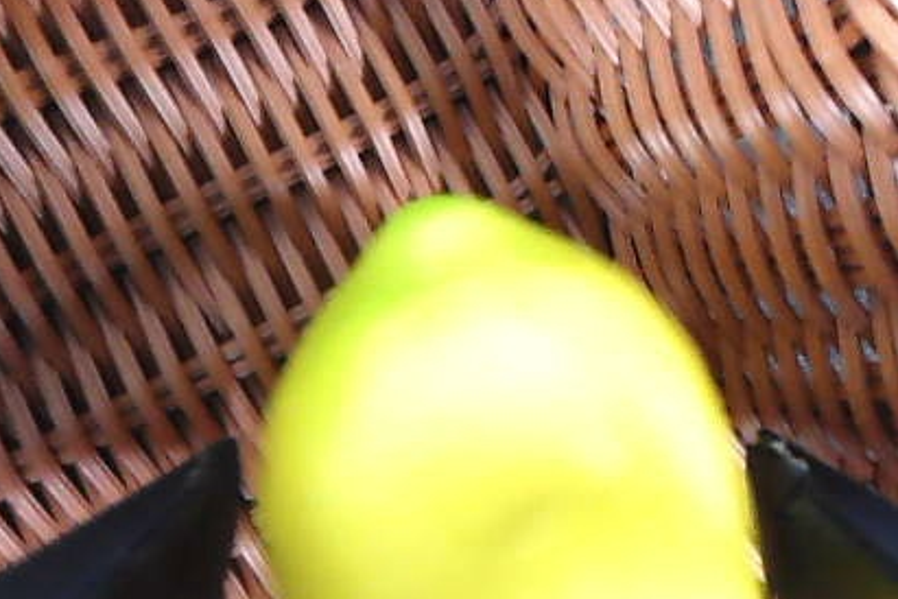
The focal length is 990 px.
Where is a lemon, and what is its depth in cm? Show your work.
Location: (512, 506)
Opposite edges: (258, 492), (750, 492)
Span in the image = 750 − 258 = 492 px
Actual span ≈ 5.3 cm
Distance = focal length × actual span ÷ span in the image = 990 × 5.3 ÷ 492 = 10.7 cm
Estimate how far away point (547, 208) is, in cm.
15.4
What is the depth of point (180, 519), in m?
0.109
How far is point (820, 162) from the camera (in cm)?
11.7
